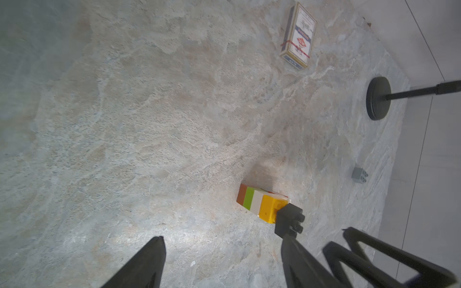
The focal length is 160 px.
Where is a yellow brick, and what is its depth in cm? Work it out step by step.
Pixel: (272, 204)
Endpoints: (270, 223), (276, 198)
Apparent size = sqrt((276 - 270)**2 + (223 - 198)**2) = 26 px
Physical size ~ 3.3 cm
Distance = focal length * physical size / apparent size = 160 * 3.3 / 26 = 20.3 cm
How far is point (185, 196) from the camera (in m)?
0.233
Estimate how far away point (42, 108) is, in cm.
15.9
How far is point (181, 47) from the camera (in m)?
0.212
